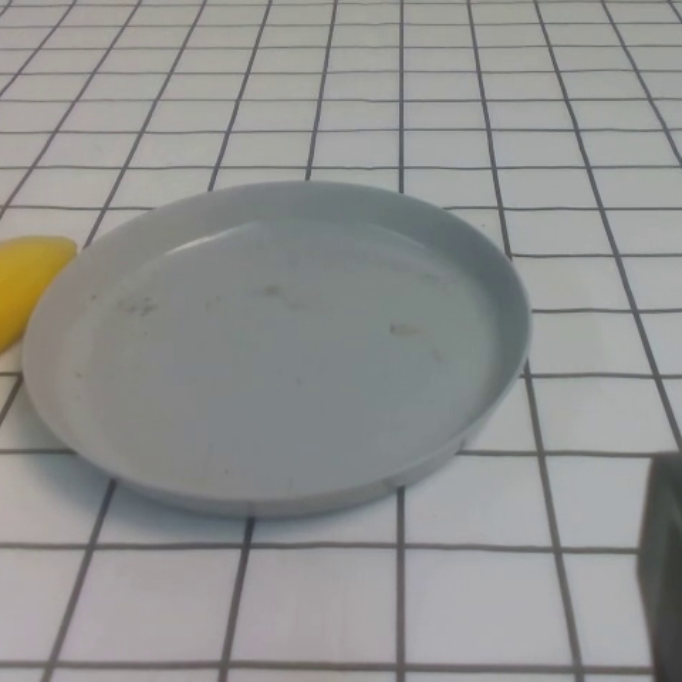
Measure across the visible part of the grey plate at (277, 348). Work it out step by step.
Actual span ~ 19.2 cm
Opposite edges: (23, 348), (526, 348)
Span in the image = 526 - 23 = 503 px
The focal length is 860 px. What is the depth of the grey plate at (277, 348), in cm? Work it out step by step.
Distance from the camera = focal length * actual span / span in the image = 860 * 19.2 / 503 = 32.8 cm
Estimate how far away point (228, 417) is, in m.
0.33
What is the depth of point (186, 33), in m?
0.63
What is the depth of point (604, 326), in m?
0.37
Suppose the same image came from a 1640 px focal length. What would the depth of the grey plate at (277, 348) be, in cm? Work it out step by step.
Distance from the camera = focal length * actual span / span in the image = 1640 * 19.2 / 503 = 62.6 cm
